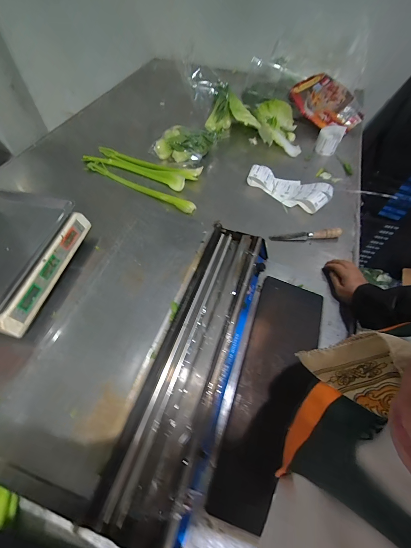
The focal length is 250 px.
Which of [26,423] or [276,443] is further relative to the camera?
[276,443]

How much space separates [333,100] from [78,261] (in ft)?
4.017

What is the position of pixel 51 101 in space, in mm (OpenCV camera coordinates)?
(-1265, -1412, 2073)

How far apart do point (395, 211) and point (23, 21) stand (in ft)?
8.128

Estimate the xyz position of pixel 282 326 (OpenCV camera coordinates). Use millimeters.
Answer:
(145, 100, 479)

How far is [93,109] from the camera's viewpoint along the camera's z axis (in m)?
1.138

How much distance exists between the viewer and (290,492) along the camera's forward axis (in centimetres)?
22.1

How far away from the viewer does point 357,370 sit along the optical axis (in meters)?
0.185

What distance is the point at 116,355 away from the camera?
0.376m

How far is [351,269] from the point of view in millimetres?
621

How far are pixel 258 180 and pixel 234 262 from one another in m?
0.488

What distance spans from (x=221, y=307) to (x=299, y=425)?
7.73 inches

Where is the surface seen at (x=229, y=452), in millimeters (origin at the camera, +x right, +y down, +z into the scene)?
(33, 253, 360)

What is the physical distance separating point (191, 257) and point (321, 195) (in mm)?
519

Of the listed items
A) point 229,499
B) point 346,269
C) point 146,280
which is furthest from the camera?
point 346,269

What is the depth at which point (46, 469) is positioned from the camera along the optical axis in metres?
0.302

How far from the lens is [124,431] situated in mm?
327

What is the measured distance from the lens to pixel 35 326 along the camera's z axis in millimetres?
568

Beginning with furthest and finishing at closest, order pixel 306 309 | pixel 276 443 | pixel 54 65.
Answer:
pixel 54 65, pixel 306 309, pixel 276 443

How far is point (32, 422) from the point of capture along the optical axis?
327 mm

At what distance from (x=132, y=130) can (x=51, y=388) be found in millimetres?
1212

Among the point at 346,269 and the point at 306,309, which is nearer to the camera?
the point at 306,309

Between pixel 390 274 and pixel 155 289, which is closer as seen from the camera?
pixel 155 289
